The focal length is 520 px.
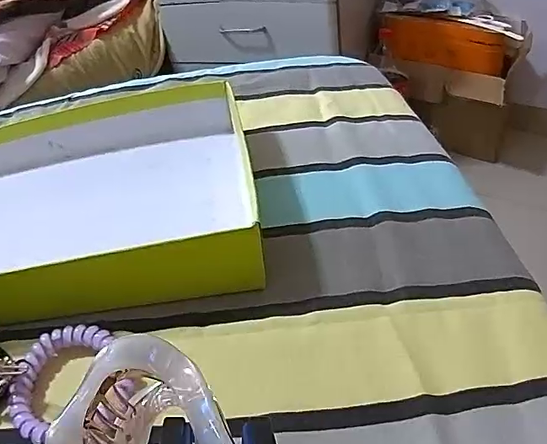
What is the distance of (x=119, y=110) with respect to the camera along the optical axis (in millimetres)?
313

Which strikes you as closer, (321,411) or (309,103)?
(321,411)

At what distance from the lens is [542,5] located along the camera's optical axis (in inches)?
44.68

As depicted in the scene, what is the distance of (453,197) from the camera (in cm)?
25.7

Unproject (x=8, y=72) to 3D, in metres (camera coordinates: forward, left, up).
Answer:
(0.825, 0.463, 0.288)

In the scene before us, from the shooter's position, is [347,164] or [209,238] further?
[347,164]

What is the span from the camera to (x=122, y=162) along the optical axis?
1.014 ft

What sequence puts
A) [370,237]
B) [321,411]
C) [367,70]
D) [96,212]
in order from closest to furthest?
[321,411]
[370,237]
[96,212]
[367,70]

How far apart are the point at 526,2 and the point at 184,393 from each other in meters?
1.387

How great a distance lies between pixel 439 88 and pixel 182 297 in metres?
1.058

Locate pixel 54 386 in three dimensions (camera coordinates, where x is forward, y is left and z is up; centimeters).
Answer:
(18.0, 8.4, -6.2)

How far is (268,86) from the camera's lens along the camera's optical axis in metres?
0.382

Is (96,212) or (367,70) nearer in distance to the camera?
(96,212)

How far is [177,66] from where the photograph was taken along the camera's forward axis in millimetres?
1126

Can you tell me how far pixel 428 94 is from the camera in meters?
1.137

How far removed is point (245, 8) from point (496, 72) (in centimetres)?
57.4

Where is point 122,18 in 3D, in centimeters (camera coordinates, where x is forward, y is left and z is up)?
(103.0, 30.9, 44.8)

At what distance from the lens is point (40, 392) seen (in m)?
0.177

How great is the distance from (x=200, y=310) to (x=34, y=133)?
18.7 centimetres

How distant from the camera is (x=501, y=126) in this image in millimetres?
1146

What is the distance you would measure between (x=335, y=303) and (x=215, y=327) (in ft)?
0.160

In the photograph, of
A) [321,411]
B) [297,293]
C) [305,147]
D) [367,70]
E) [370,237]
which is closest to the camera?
[321,411]

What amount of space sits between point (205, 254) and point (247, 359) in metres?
0.044
